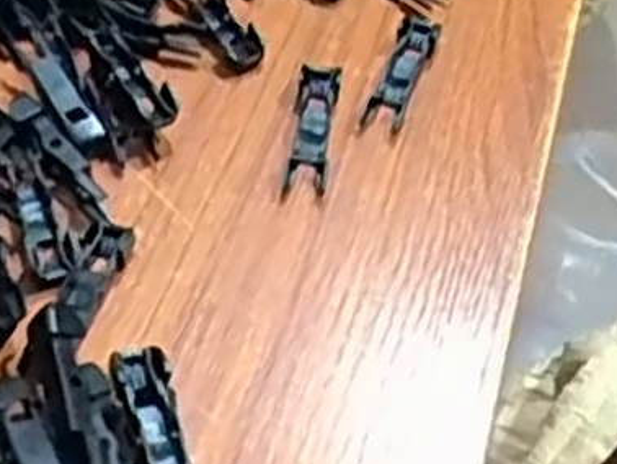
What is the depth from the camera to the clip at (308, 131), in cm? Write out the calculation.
Opposite edges: (306, 64), (285, 197)
Real size across the view: about 4.5 cm
Apparent size = sqrt((306 - 285)^2 + (197 - 64)^2) = 135 px
Focal length: about 1140 px
Distance from the camera = focal length * real size / apparent size = 1140 * 4.5 / 135 = 38.0 cm
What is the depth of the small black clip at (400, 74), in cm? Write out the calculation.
Opposite edges: (412, 13), (362, 130)
Real size across the view: about 4.5 cm
Apparent size = sqrt((412 - 362)^2 + (130 - 13)^2) = 127 px
Distance from the camera = focal length * real size / apparent size = 1140 * 4.5 / 127 = 40.4 cm
